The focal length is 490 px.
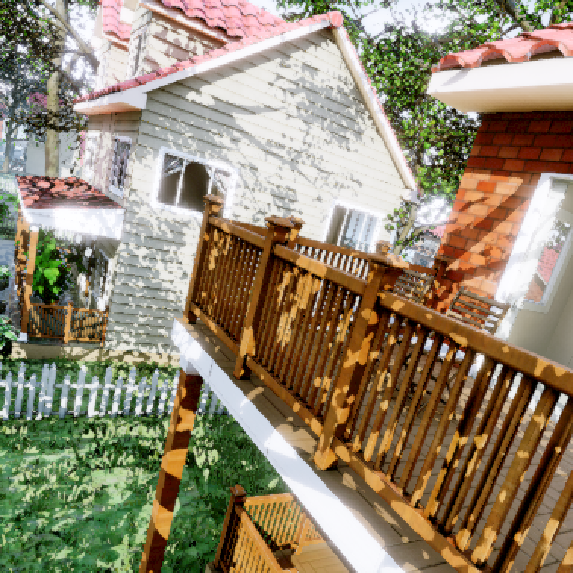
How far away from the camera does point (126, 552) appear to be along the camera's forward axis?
629 centimetres

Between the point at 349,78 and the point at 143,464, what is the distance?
36.0 feet

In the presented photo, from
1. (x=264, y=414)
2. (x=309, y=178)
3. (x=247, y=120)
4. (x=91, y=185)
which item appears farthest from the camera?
(x=91, y=185)

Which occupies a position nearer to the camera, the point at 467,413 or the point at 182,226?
the point at 467,413

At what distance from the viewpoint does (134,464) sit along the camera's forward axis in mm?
8349

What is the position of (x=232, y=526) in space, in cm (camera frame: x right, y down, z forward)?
(-61, 272, 519)

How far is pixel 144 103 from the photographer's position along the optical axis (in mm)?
11286

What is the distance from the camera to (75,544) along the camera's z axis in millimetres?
6187

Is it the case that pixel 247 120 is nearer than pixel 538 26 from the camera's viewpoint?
Yes

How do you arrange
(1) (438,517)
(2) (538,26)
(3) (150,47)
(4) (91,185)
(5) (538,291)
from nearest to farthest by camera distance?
(1) (438,517) → (3) (150,47) → (4) (91,185) → (2) (538,26) → (5) (538,291)

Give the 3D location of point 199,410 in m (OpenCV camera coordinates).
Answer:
(-1.95, 2.81, 10.70)

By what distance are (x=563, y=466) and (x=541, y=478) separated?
2184 millimetres

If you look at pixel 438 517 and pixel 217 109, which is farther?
pixel 217 109

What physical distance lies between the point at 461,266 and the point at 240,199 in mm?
8516

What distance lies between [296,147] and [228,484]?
8.89 meters

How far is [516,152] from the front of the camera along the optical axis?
16.8 feet

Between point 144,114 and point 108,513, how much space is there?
8.52 m

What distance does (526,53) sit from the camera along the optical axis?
14.6 ft

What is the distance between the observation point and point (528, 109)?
16.5 ft

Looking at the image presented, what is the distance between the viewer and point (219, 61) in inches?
464

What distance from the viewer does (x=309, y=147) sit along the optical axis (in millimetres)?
13679

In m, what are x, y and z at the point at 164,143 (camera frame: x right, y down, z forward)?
(-2.80, -3.22, 11.94)

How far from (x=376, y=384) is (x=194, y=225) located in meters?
11.1
